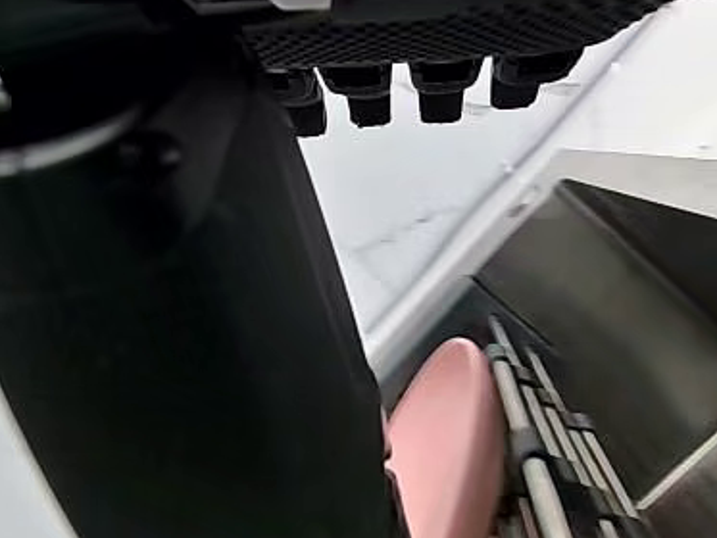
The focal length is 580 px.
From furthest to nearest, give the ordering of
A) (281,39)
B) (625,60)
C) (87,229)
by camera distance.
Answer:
1. (625,60)
2. (281,39)
3. (87,229)

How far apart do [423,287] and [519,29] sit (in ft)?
1.458

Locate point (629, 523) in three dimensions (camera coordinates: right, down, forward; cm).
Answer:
(8.5, 8.0, 18.4)

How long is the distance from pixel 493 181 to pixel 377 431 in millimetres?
458

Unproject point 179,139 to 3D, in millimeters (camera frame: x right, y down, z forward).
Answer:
(-14, -10, 47)

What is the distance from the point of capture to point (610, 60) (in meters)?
0.477

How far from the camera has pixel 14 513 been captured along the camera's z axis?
1.941 ft

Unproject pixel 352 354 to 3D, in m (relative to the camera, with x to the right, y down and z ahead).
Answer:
(-0.001, 0.010, 0.067)

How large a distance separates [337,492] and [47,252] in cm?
3.8

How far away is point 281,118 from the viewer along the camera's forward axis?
6.2 centimetres

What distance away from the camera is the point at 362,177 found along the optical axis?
0.515 meters

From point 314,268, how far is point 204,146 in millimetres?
18

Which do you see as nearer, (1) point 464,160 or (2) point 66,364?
(2) point 66,364

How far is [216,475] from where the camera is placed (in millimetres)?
57

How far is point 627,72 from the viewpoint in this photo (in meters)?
0.446

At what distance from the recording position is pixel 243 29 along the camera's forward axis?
0.061 m

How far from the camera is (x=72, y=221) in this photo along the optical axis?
4.5 centimetres

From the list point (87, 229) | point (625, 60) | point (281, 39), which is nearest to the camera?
point (87, 229)

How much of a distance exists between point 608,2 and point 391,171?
0.458m

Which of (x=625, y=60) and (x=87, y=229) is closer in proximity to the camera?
(x=87, y=229)

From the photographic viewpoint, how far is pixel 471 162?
0.502m

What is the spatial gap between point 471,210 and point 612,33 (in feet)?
1.470

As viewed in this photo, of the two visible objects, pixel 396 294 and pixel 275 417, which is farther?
pixel 396 294
